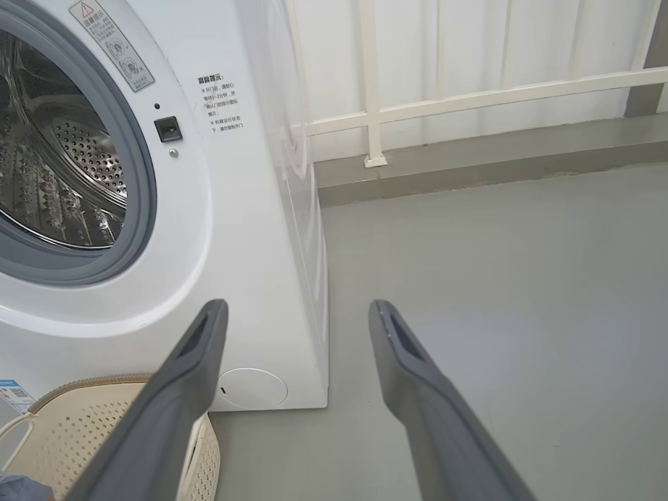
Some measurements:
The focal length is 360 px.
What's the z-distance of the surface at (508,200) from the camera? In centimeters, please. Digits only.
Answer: 103.7
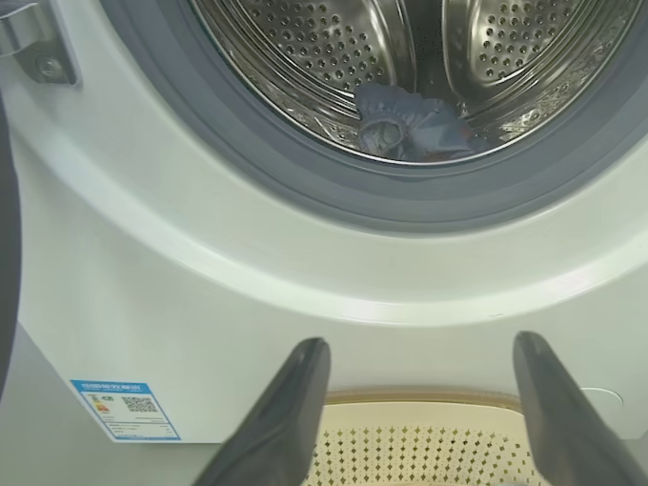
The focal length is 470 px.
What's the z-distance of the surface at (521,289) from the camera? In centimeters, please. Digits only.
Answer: 34.9
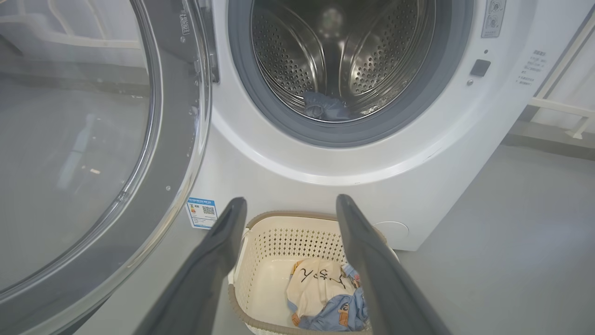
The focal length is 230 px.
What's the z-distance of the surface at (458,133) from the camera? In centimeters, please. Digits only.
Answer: 37.4
